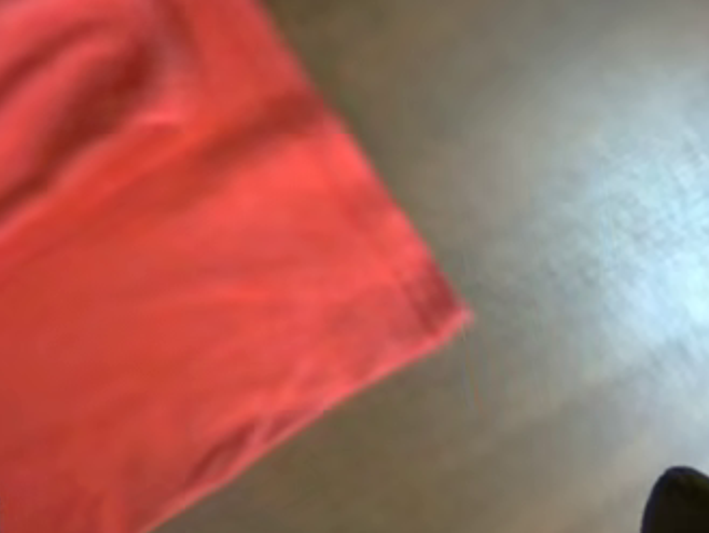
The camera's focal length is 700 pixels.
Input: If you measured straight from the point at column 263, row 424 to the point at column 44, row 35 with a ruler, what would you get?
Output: approximately 0.162 m
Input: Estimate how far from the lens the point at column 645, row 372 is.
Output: approximately 0.299 m
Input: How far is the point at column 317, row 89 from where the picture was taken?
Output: approximately 0.238 m
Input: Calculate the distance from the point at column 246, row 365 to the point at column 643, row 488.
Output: approximately 0.188 m
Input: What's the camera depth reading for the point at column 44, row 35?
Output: approximately 0.217 m
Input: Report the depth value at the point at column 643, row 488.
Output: approximately 0.321 m
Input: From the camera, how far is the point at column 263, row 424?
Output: approximately 0.277 m
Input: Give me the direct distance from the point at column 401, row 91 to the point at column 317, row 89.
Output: approximately 0.029 m
